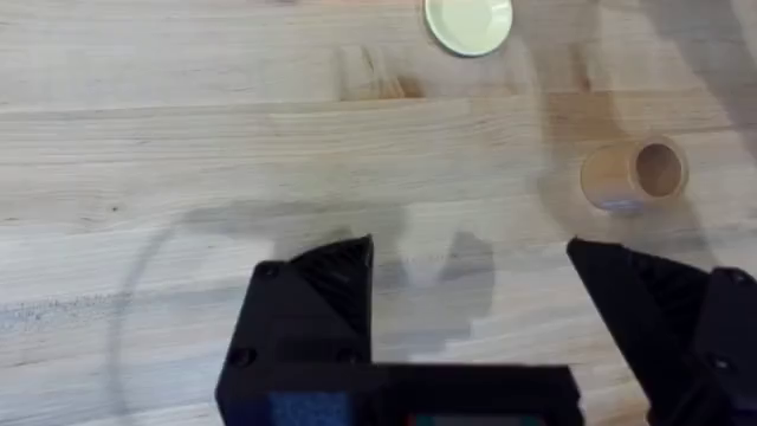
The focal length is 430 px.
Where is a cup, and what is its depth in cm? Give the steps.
Pixel: (633, 176)
Opposite edges: (626, 142), (638, 207)
Size in pixels = sqrt((638 - 626)**2 + (207 - 142)**2) = 66 px
Actual size ~ 5.5 cm
Distance = focal length * actual size / size in pixels = 430 * 5.5 / 66 = 35.8 cm
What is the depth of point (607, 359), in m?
0.398
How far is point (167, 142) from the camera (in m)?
0.331
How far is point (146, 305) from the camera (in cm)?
32.4
